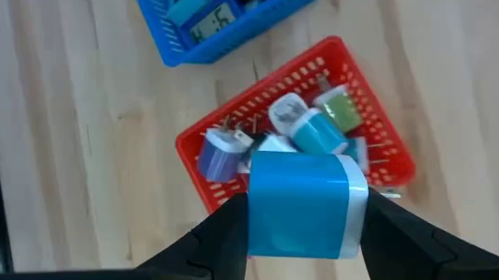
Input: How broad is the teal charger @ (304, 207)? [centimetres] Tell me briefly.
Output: Just about 3.7 cm.
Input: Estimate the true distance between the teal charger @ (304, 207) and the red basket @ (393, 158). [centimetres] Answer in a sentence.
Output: My estimate is 14.2 cm.
